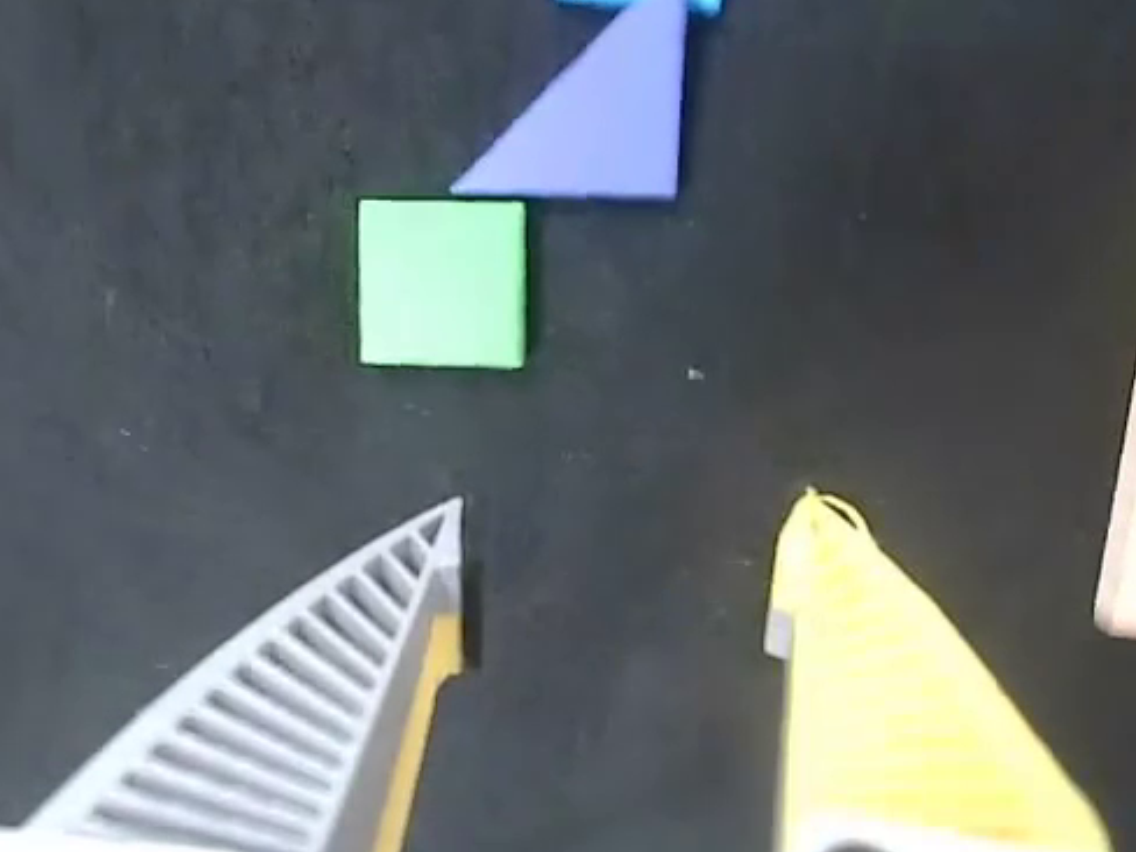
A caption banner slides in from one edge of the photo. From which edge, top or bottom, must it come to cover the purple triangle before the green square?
top

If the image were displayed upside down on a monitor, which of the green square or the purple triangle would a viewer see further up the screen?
the green square

